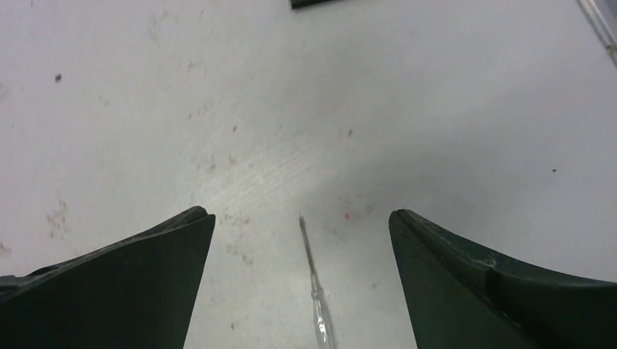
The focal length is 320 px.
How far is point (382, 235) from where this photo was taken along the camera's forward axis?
28.3cm

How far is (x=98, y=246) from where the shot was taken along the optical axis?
30.9 cm

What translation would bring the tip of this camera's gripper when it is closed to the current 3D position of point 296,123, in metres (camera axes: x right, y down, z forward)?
(-0.006, -0.064, 0.141)

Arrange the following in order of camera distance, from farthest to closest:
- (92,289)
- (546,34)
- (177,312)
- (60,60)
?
(60,60)
(546,34)
(177,312)
(92,289)

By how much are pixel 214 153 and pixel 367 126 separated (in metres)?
0.144

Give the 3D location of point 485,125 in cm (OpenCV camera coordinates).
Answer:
(15.7, -4.2, 27.4)

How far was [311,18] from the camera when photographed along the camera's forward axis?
28.8 cm

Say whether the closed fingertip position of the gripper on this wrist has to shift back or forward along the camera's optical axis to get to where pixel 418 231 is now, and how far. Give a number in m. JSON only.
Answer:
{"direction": "back", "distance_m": 0.036}

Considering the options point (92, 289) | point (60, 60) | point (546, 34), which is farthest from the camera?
point (60, 60)

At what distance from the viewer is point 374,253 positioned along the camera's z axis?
284 mm

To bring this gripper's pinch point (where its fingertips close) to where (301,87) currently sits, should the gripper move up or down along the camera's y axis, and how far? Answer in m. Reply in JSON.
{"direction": "up", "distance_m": 0.097}

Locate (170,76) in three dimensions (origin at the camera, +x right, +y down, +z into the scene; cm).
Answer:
(-13.0, -9.3, 30.1)

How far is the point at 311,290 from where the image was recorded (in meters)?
0.289

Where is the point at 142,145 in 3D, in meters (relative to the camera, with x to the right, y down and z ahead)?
(-0.159, -0.028, 0.304)

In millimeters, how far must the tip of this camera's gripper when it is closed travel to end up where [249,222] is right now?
156

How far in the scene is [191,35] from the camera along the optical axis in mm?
299

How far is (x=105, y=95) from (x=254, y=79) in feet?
0.491

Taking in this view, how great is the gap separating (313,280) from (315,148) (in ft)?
0.395

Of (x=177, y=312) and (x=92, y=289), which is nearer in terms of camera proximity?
(x=92, y=289)

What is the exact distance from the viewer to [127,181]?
0.306 m

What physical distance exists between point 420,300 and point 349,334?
20.3 cm

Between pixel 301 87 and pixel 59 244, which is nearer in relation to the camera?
pixel 301 87

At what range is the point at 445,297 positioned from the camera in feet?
0.298

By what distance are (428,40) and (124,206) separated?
32.4 cm

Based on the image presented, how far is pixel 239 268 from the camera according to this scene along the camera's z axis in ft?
0.971

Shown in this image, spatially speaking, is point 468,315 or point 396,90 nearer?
point 468,315

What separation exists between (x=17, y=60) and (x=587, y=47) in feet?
1.753
